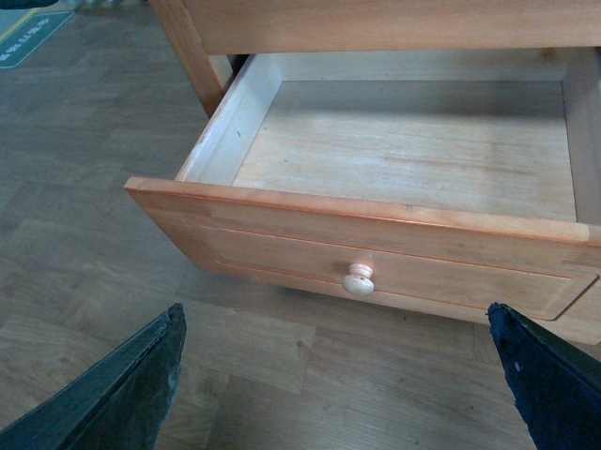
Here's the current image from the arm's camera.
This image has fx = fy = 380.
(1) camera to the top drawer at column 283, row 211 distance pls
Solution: approx. 25.2 cm
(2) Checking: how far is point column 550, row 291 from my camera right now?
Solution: approx. 24.3 cm
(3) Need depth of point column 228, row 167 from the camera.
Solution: approx. 40.3 cm
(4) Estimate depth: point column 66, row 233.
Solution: approx. 88.3 cm
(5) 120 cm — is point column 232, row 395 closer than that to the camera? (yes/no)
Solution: yes
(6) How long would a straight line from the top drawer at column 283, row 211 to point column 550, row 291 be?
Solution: approx. 18.4 cm
